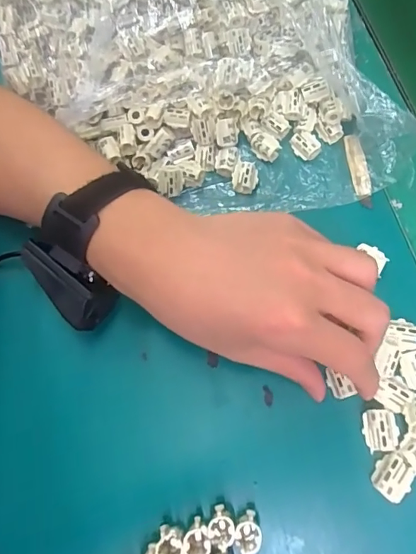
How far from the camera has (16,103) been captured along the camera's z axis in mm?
334

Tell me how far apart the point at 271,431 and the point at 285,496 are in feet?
0.11

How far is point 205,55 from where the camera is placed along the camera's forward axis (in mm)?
343

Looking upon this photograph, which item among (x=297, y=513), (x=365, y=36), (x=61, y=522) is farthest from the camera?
(x=365, y=36)

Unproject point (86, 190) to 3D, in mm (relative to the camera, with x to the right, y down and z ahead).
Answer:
(-73, -56, 282)

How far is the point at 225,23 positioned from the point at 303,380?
265 millimetres

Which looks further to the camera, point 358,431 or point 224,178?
point 224,178

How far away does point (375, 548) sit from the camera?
0.936 ft

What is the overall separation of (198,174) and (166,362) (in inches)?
5.32

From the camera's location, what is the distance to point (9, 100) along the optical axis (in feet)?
1.10

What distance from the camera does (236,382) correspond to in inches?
12.56

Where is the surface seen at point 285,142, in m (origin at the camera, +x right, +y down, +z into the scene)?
(0.063, -0.110, 0.355)

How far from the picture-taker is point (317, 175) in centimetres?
34.6

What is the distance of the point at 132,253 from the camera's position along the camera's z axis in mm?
273

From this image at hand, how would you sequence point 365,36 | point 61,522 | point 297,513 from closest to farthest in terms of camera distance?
point 297,513 < point 61,522 < point 365,36

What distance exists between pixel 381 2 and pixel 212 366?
38.8cm

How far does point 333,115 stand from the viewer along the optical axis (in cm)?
33.4

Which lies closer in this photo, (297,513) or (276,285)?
(276,285)

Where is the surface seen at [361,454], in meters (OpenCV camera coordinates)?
(0.092, 0.100, 0.295)

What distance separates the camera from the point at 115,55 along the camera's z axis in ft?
1.11

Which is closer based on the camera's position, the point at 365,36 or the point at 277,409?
the point at 277,409

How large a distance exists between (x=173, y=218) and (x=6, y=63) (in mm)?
194

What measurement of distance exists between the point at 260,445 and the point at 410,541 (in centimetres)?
9.4
